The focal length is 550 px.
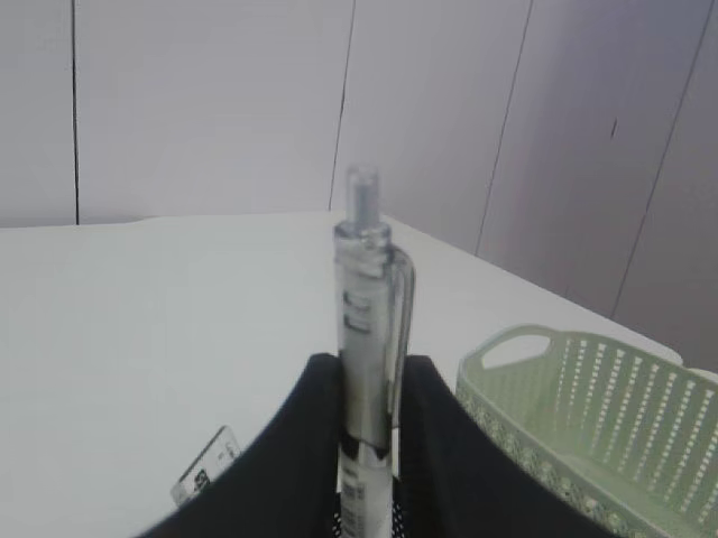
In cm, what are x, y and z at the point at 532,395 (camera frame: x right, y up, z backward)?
(11.9, -10.0, -38.0)

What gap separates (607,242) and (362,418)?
1536 millimetres

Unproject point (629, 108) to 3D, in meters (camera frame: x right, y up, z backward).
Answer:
(0.655, 0.343, -1.346)

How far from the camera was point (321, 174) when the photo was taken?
0.941m

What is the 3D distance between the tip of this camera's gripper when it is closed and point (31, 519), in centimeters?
26.6

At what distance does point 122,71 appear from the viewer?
726mm

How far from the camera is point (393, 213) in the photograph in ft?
3.459

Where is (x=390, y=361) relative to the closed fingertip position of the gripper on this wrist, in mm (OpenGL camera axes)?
(4, 10, 15)

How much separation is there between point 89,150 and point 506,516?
0.785 m

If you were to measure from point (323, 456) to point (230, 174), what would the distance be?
80.7 centimetres

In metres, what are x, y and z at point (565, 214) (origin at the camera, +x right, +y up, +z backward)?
(0.503, 0.086, -1.347)

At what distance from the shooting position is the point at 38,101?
686mm

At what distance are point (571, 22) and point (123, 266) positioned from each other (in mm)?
996

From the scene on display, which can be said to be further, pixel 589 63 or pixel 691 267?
pixel 691 267

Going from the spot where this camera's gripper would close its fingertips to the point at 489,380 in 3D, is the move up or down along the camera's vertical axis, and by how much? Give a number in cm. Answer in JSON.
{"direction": "down", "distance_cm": 5.1}

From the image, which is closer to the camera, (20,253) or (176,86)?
(20,253)

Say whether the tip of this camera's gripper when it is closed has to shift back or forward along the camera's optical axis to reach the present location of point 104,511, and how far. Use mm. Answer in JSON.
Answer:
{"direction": "forward", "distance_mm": 182}

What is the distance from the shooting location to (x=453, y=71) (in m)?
1.015

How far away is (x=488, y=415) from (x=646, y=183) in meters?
1.429

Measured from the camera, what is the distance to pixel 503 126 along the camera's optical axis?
1.133m

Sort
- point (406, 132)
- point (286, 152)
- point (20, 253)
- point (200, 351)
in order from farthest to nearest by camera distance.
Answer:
point (406, 132) > point (286, 152) > point (20, 253) > point (200, 351)

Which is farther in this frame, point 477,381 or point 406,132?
point 406,132

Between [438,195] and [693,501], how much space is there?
804 mm

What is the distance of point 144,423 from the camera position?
375 mm

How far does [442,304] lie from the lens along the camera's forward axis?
2.096 feet

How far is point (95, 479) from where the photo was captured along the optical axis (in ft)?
1.059

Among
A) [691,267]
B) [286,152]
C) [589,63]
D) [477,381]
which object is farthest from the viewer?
[691,267]
